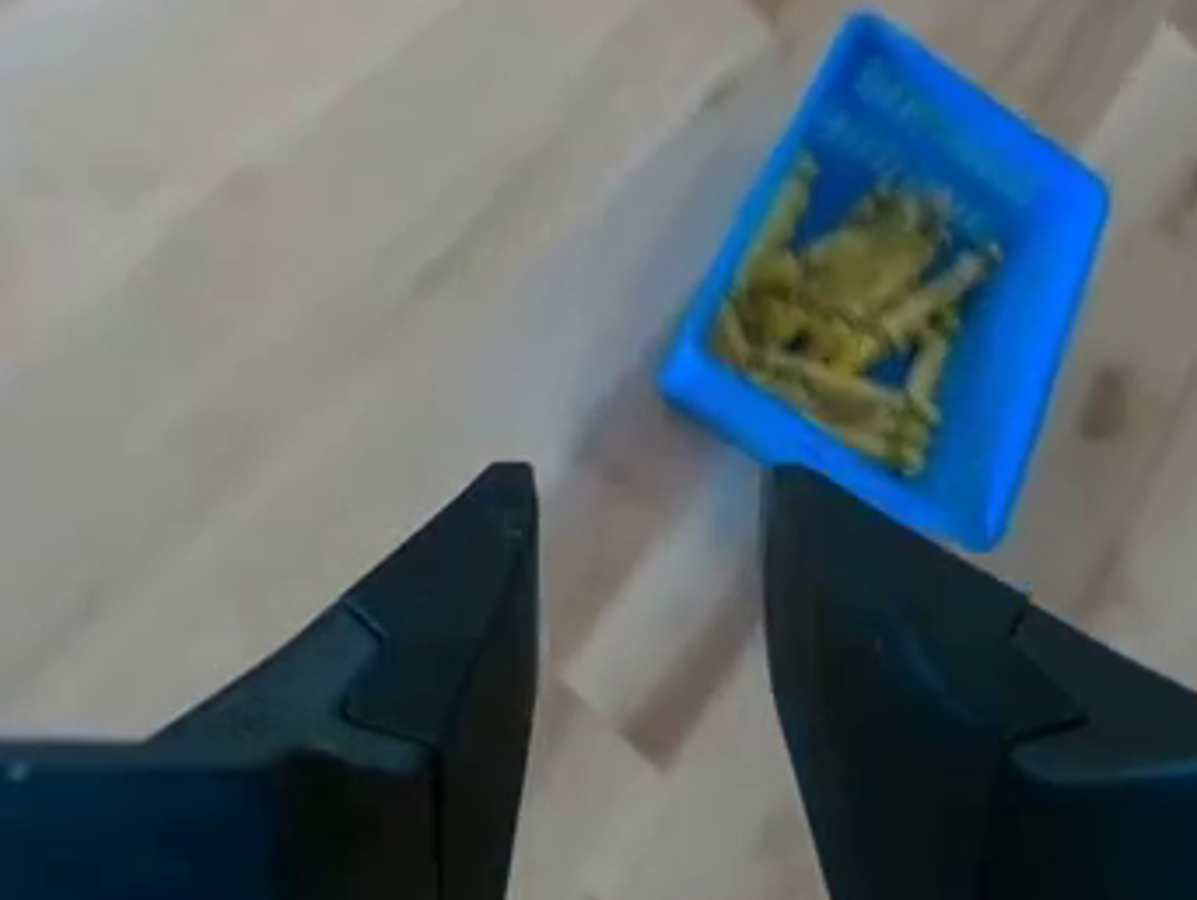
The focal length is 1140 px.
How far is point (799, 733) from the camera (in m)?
0.092
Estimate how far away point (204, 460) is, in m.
0.328
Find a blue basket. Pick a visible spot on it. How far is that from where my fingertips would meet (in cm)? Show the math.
Where the fingertips would meet: at (661, 523), depth ≈ 11.0 cm
Blue basket: at (904, 124), depth ≈ 41.3 cm
Forward = object depth - fingertip depth = 41.3 - 11.0 = 30.3 cm
Right of the fingertips ≈ 11.7 cm
Down from the fingertips ≈ -9.2 cm
Distance = √(forward² + right² + down²) = √(30.3² + 11.7² + (-9.2)²) = 33.8 cm
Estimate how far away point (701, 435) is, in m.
0.382
